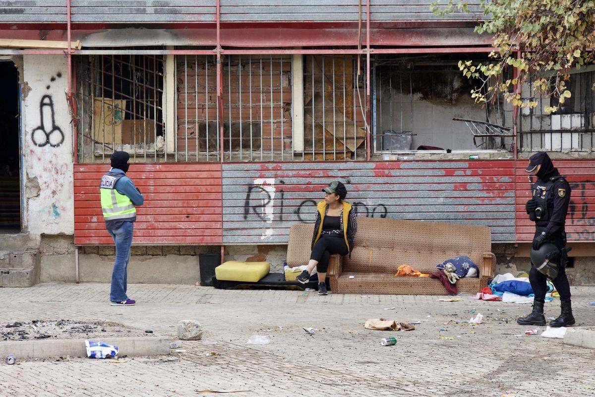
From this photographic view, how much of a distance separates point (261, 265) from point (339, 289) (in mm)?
1540

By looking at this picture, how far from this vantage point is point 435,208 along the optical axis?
2139 cm

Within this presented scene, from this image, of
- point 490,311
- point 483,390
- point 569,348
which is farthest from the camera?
point 490,311

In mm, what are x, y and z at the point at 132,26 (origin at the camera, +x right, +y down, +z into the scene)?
(-2387, -2495, 21562)

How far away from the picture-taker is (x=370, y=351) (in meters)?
13.0

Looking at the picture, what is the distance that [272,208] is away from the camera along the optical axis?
2152cm

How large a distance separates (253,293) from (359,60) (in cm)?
367

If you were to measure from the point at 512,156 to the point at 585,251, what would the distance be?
5.69 feet

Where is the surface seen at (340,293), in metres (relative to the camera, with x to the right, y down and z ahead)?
(0.58, 1.26, 19.94)

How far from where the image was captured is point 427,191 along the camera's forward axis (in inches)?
841

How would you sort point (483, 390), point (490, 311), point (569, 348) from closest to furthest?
point (483, 390) → point (569, 348) → point (490, 311)

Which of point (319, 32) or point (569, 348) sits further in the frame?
point (319, 32)

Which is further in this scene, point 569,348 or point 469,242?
point 469,242

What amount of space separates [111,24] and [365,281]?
5.36m

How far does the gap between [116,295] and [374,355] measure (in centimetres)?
614

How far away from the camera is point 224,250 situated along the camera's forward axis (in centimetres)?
2184

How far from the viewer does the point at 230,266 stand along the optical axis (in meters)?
20.7

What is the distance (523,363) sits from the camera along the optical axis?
12.0 m

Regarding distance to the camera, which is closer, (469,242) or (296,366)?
(296,366)

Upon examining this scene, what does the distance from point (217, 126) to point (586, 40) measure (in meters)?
7.65

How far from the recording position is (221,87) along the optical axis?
69.9ft

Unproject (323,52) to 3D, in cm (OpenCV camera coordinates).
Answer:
(36, -203, 2081)

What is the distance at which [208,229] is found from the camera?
21516 millimetres
